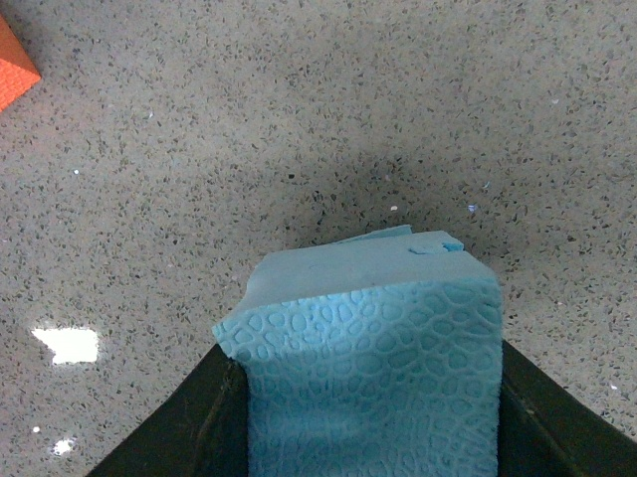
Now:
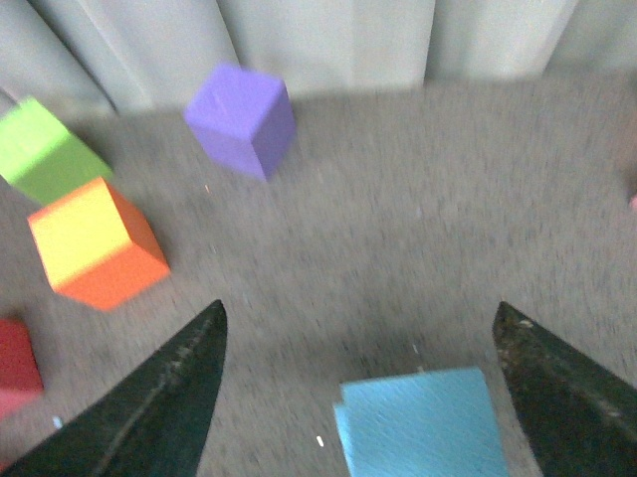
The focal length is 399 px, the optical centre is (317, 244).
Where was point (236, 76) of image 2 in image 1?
out of view
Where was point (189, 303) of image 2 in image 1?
[74, 136]
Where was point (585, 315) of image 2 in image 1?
[627, 128]
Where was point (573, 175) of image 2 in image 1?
out of view
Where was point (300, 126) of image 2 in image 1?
out of view
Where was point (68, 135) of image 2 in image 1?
out of view
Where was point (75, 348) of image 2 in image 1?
out of view
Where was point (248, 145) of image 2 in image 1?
out of view
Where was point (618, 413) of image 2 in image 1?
on the gripper
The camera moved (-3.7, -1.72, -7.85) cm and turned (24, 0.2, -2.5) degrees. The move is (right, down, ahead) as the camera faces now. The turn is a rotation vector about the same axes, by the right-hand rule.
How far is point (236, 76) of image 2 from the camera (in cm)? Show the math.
Same point in image 1: out of view, so can't triangulate
Depth ≈ 30.6 cm
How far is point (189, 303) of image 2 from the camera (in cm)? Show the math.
Same point in image 1: (74, 136)
Lens distortion: small
Corrected for the turn = (74, 136) rotated by (-24, -0.2, 2.5) degrees = (80, 296)
Disparity in x = 80 − 189 = -109 px
Pixels from centre = 80 − 317 = -237 px
Depth = (focal length × move right − pixels from centre × move ahead) ÷ disparity = (399 × (-3.7) − (-237) × (-7.85)) ÷ (-109) = (-1476.3 − 1860.45) ÷ (-109) = -3336.75 ÷ (-109) = 30.6 cm
